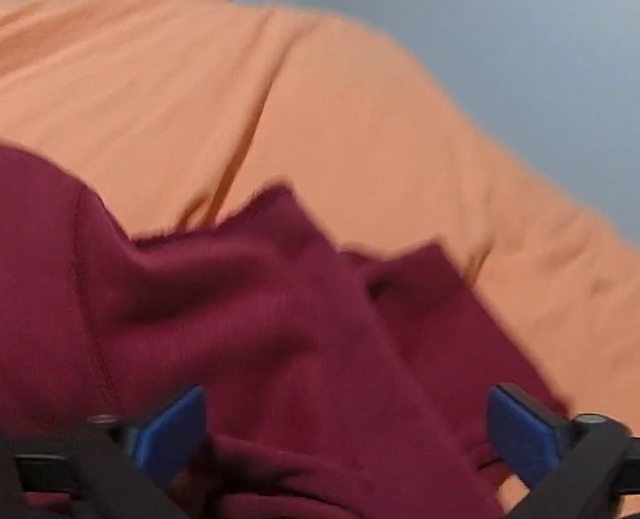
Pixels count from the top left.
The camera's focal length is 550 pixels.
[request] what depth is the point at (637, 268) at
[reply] Approx. 369 mm.
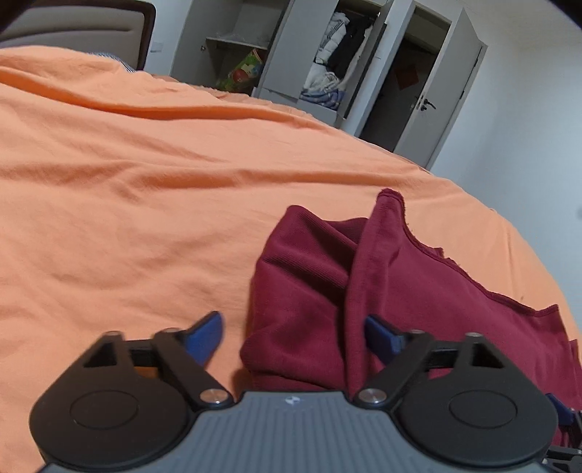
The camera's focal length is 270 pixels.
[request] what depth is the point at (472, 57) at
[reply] Approx. 1776 mm.
